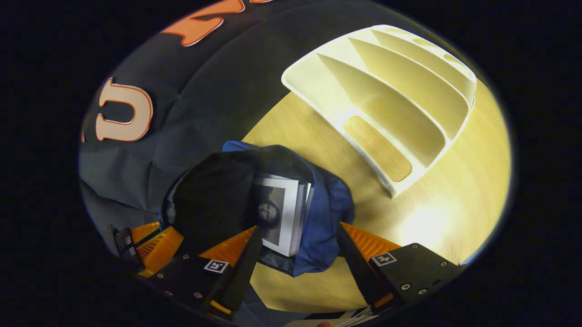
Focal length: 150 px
| the spot at <264, 133> z distance from camera (m) | 0.476 |
| measured depth of the spot at <173, 167> (m) | 0.378 |
| lens-to-spot at <393, 142> distance (m) | 0.246 |
| farther object (the spot at <251, 100> | the spot at <189, 130>) | spot at <251, 100> |
| the spot at <251, 100> distance from the spot at <393, 142> (m) | 0.444 |
| the spot at <369, 131> compared to the spot at <203, 118>, nearer | spot at <369, 131> |
